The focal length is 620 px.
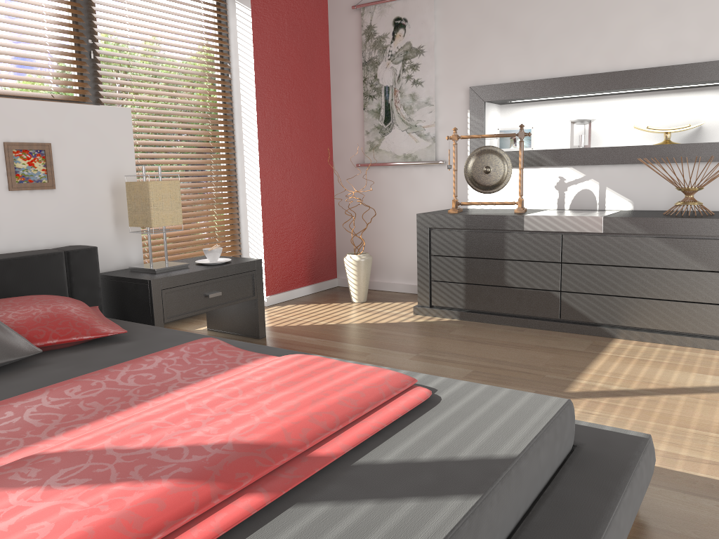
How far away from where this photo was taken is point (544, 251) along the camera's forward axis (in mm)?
3269

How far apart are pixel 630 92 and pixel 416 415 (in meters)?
2.98

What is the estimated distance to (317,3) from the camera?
435cm

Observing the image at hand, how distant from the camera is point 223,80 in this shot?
3973 millimetres

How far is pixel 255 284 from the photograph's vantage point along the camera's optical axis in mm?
3229

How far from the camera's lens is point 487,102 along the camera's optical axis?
3918mm

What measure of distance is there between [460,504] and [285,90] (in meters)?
3.54

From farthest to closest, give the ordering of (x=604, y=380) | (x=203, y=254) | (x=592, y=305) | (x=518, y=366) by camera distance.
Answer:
(x=203, y=254) > (x=592, y=305) > (x=518, y=366) > (x=604, y=380)

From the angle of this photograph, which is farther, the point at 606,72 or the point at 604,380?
the point at 606,72

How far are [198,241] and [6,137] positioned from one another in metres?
1.40

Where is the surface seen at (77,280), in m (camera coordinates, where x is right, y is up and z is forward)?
(-1.21, -0.05, 2.68)

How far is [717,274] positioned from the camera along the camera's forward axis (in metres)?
2.84

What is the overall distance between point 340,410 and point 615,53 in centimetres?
298

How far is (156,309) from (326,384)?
58.3 inches

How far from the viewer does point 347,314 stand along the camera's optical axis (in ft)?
12.5

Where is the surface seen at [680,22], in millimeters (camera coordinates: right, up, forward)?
(1682, 1296, 3260)

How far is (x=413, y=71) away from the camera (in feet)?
13.6

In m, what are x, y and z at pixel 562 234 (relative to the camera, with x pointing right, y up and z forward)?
(1.05, 0.18, 3.22)

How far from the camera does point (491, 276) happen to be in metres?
3.46

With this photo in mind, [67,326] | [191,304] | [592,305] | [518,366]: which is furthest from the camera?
[592,305]

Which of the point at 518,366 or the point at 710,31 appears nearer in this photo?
the point at 518,366

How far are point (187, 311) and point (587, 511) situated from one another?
2.09m

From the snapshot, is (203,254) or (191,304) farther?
(203,254)
